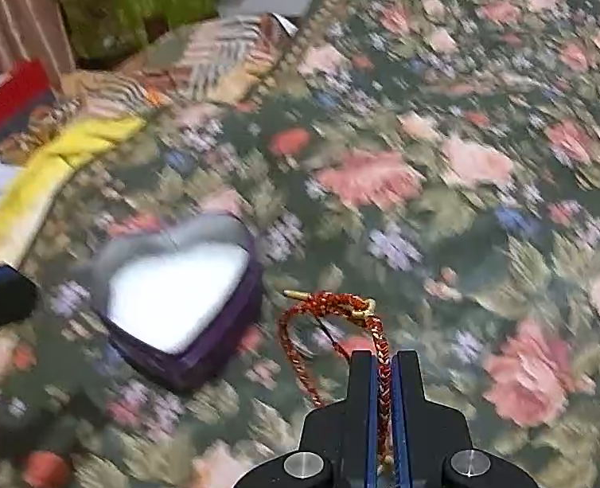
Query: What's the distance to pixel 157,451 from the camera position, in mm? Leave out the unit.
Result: 219
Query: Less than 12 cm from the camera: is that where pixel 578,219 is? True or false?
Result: false
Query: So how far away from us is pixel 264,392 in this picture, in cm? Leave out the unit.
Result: 24.0
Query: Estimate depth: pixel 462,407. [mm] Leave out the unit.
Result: 219
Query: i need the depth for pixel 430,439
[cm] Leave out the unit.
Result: 8.3
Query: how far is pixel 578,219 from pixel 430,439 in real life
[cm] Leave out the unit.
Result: 22.5
